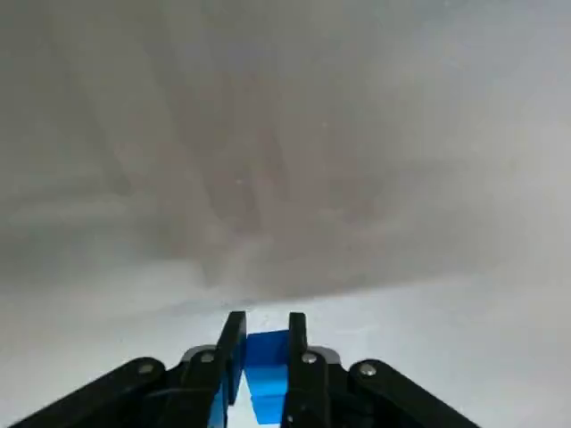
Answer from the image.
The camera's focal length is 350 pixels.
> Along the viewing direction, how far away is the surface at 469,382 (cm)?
22.8
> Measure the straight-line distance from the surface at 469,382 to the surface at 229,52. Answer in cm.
24.5
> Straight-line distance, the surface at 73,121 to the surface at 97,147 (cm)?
1.4
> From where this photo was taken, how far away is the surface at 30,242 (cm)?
17.6
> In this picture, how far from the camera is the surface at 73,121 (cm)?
15.0
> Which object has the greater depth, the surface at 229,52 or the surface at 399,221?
surface at 399,221
